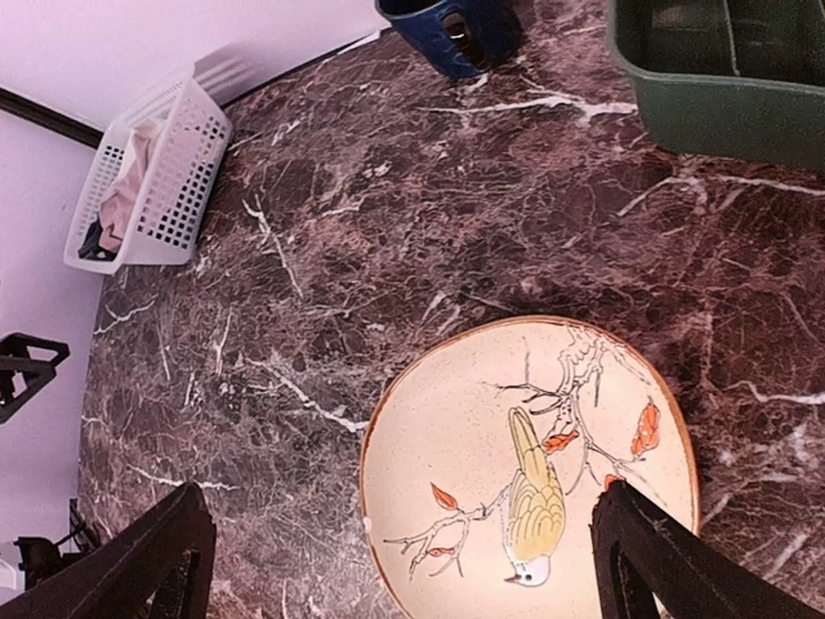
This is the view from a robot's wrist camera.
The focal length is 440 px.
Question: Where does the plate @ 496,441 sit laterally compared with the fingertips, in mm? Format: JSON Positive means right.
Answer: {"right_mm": 54}

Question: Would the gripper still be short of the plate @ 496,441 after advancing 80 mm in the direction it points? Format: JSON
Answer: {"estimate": true}

